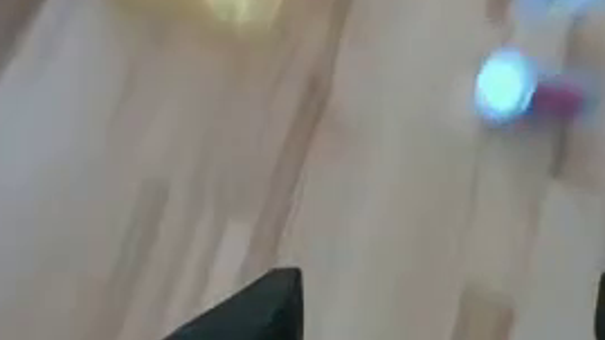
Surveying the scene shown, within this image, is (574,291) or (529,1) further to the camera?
(529,1)

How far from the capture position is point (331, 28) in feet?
0.94

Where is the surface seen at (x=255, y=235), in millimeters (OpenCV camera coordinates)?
(-15, 22, 251)

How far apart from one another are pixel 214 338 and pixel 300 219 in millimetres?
179

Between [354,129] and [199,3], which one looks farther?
[354,129]

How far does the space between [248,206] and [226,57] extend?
5.2cm

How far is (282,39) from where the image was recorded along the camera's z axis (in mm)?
272

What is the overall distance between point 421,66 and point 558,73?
0.305ft

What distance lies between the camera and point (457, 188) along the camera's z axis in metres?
0.30

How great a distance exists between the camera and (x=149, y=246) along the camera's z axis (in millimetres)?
232

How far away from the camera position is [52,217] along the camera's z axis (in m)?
0.22

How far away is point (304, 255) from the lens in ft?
0.85

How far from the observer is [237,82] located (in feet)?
0.85

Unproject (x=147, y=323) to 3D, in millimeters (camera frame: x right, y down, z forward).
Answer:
(-46, 46, 226)

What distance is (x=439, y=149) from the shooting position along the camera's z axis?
0.30 meters

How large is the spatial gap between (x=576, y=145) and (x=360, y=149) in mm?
135

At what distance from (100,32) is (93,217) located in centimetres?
5.8

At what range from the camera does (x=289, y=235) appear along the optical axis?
0.26 metres

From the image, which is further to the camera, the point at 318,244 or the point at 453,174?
the point at 453,174

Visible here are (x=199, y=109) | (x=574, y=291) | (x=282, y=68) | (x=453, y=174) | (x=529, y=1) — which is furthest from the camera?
(x=529, y=1)

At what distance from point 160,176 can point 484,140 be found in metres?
0.15

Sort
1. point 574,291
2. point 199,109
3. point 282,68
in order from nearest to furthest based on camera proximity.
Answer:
point 199,109, point 282,68, point 574,291

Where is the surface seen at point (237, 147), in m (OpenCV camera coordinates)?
(-0.021, -0.008, 0.254)
